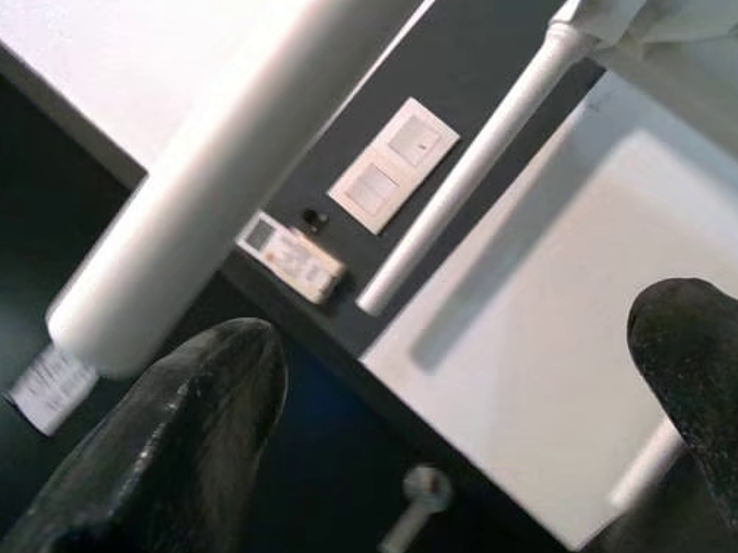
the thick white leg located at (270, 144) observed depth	17.3 centimetres.
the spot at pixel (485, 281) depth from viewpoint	65.9 centimetres.
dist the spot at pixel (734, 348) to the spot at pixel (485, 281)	59.3 centimetres.
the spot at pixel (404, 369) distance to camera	68.3 centimetres.
